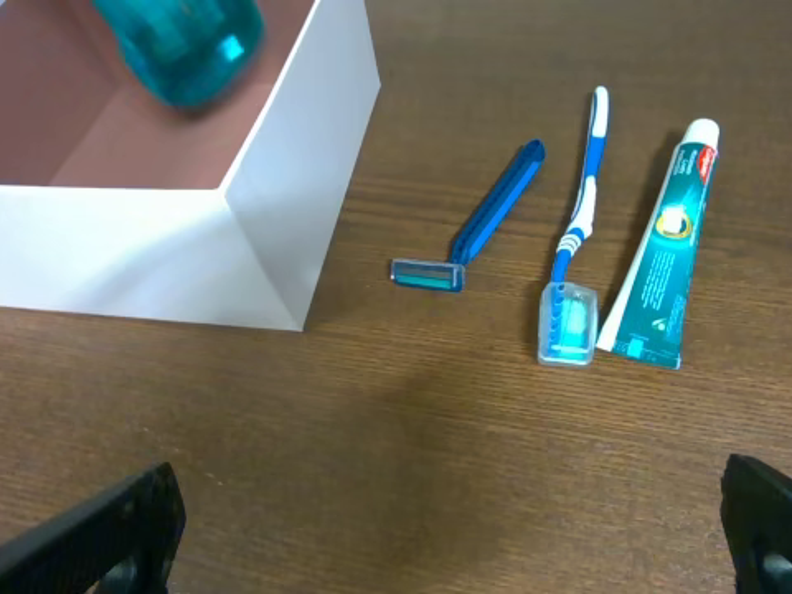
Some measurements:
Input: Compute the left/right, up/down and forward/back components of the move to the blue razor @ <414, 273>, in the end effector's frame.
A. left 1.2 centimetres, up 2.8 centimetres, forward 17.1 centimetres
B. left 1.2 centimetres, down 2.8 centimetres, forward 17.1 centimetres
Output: B. left 1.2 centimetres, down 2.8 centimetres, forward 17.1 centimetres
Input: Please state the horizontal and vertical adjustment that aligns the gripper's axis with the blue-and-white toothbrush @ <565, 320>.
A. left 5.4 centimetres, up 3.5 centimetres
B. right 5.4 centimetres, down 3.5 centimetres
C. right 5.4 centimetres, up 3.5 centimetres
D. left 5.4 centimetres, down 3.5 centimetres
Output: B. right 5.4 centimetres, down 3.5 centimetres
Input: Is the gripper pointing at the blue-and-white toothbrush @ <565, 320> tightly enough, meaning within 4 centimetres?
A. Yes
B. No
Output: B. No
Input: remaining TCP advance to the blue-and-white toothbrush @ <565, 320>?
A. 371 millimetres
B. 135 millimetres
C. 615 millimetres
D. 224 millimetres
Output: B. 135 millimetres
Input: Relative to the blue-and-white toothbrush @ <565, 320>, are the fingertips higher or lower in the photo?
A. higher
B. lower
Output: B. lower
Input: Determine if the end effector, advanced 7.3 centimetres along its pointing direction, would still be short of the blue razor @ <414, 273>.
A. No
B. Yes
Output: B. Yes
